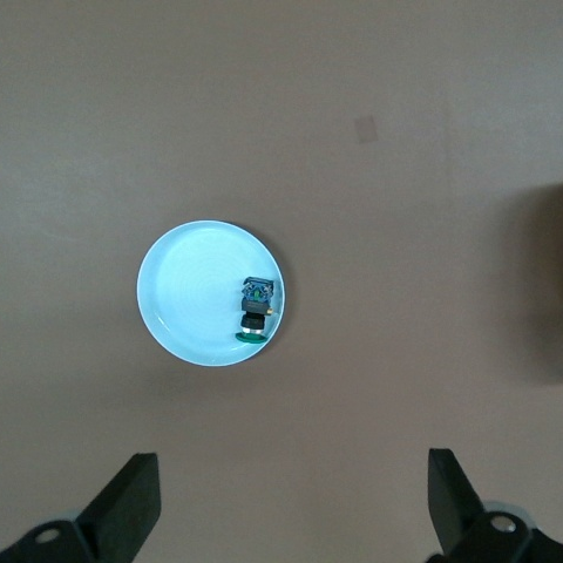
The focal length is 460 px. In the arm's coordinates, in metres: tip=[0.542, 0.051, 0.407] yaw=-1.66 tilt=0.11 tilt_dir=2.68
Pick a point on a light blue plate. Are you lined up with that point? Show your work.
Light blue plate: at (195, 270)
Where the gripper would land: (329, 274)
Offset right in the image ≈ -0.169 m
Offset up in the image ≈ 0.009 m
Image right, in the arm's axes = (cos(yaw), sin(yaw)) = (cos(-1.66), sin(-1.66)) = (-0.089, -0.996)
Image up, in the arm's axes = (-sin(yaw), cos(yaw)) = (0.996, -0.089)
Move = offset right × image right + offset up × image up = -0.169 × (-0.089, -0.996) + 0.009 × (0.996, -0.089) = (0.024, 0.168) m
New position = tip + move = (0.542, 0.051) + (0.024, 0.168) = (0.566, 0.219) m
Distance to move = √(0.024² + 0.168²) = 0.170 m
Lined up (within 0.02 m)? 0.170 ≥ 0.02, so no
